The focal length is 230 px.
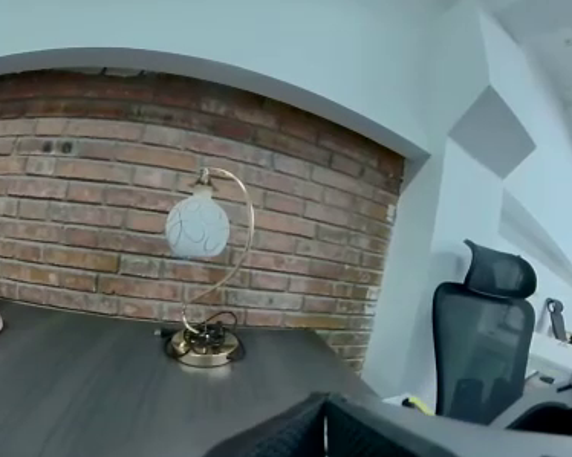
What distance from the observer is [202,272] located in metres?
0.636

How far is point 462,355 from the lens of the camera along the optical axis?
464mm

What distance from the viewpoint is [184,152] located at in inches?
24.90

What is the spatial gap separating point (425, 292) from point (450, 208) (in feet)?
0.950

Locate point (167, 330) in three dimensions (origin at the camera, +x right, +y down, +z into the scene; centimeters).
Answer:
(-29.8, 23.5, 51.0)

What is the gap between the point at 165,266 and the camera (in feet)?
2.002

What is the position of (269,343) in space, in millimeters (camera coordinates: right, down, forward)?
(-51, 303, 570)

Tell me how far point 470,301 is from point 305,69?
2.585 feet

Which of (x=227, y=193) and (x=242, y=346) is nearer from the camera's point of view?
(x=242, y=346)

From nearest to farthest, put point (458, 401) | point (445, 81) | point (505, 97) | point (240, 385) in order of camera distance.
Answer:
point (240, 385), point (458, 401), point (505, 97), point (445, 81)

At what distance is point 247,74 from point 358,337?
0.897m

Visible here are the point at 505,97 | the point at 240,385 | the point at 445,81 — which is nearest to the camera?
the point at 240,385

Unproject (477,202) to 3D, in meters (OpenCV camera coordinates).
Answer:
(0.685, -0.130, 0.682)

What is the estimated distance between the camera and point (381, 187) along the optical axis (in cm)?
79.6

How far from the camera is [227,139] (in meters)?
0.664

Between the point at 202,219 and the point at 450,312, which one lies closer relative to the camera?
the point at 202,219

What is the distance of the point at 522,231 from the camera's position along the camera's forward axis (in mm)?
1145

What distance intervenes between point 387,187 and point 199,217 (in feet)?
2.139

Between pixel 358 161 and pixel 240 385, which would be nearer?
pixel 240 385

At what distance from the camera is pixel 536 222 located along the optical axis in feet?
3.051

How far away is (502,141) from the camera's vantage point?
62.3 centimetres

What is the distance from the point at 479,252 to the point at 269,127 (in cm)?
71.9

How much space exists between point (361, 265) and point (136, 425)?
0.741 m
